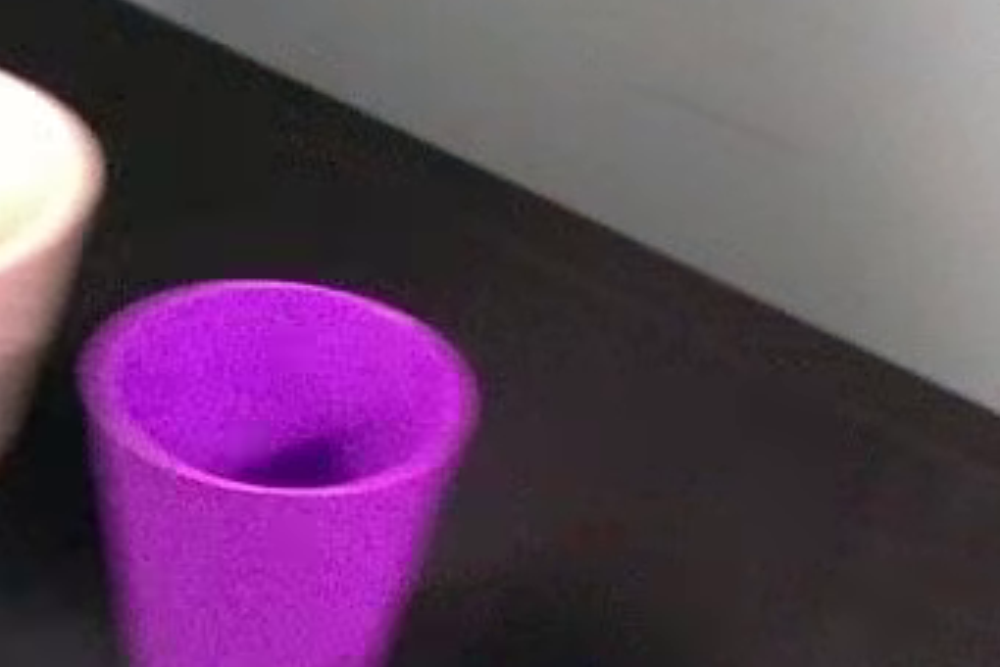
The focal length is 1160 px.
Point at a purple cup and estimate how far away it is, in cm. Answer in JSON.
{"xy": [277, 421], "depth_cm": 25.1}
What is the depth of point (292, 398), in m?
0.25
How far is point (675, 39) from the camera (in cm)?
75.7
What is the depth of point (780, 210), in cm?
77.0
